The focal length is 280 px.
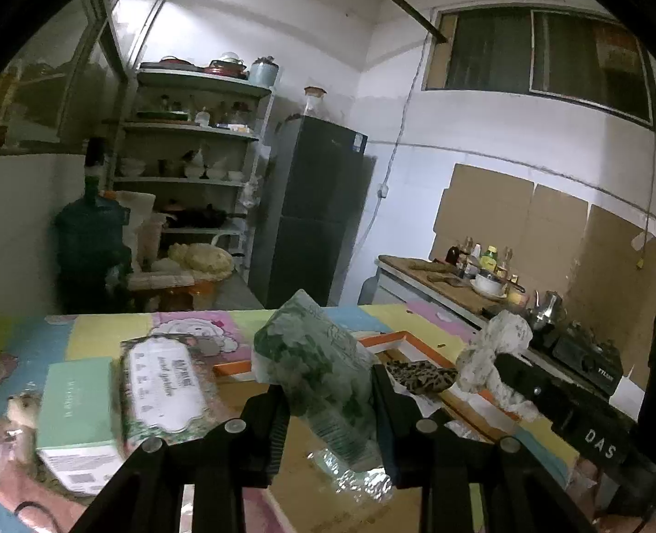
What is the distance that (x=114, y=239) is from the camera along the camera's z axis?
0.727 metres

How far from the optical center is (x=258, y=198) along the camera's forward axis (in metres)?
2.233

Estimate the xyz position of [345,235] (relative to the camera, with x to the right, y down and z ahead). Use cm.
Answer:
(15.2, -26.4, 240.4)

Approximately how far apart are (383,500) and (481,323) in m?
0.889

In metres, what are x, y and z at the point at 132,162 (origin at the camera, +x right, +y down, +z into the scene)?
(-1.248, -0.709, 1.406)

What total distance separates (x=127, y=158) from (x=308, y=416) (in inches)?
77.81

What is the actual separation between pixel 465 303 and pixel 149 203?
1384mm

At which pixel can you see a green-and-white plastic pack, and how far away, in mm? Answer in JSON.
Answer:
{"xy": [316, 368], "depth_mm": 90}

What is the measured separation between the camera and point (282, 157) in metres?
1.937

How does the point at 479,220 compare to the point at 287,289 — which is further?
the point at 287,289

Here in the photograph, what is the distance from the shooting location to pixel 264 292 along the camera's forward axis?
208.2 centimetres

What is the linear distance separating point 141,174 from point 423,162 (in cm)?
191.6

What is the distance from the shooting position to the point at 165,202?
5.874ft

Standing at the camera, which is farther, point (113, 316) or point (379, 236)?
point (379, 236)

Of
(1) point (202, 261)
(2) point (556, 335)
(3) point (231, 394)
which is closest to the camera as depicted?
(3) point (231, 394)

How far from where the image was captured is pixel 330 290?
8.128ft

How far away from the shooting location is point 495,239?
1.378 m

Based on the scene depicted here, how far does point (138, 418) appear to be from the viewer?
139 mm
